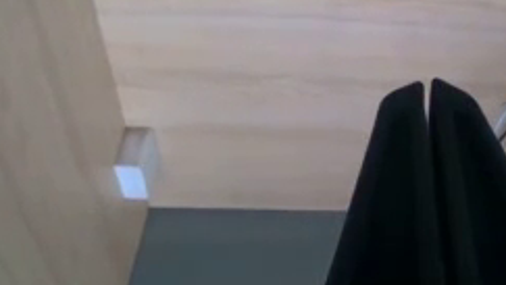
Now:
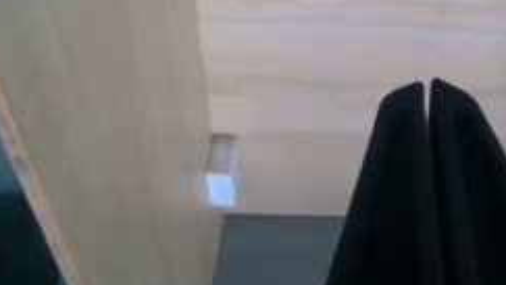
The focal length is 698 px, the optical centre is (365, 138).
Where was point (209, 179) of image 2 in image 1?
[118, 173]
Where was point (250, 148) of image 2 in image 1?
[166, 141]
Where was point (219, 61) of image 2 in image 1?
[122, 54]
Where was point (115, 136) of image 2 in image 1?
out of view
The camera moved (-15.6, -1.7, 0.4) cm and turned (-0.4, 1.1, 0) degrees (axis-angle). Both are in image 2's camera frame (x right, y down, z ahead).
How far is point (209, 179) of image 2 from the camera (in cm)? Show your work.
Match in image 1: (118, 173)
Lens distortion: small
Corrected for the turn = (118, 173) rotated by (0.4, -1.1, 0) degrees = (103, 168)
Disparity in x = 103 − 209 = -106 px
Pixels from centre = 103 − 365 = -262 px
Depth = (focal length × move right − pixels from centre × move ahead) ÷ disparity = (698 × (-15.6) − (-262) × 0.4) ÷ (-106) = (-10888.8 − (-104.8)) ÷ (-106) = -10784 ÷ (-106) = 101.7 cm
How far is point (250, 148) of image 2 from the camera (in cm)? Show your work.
Match in image 1: (166, 141)
Lens distortion: small
Corrected for the turn = (166, 141) rotated by (0.4, -1.1, 0) degrees = (151, 136)
Disparity in x = 151 − 250 = -99 px
Pixels from centre = 151 − 365 = -214 px
Depth = (focal length × move right − pixels from centre × move ahead) ÷ disparity = (698 × (-15.6) − (-214) × 0.4) ÷ (-99) = (-10888.8 − (-85.6)) ÷ (-99) = -10803.2 ÷ (-99) = 109.1 cm
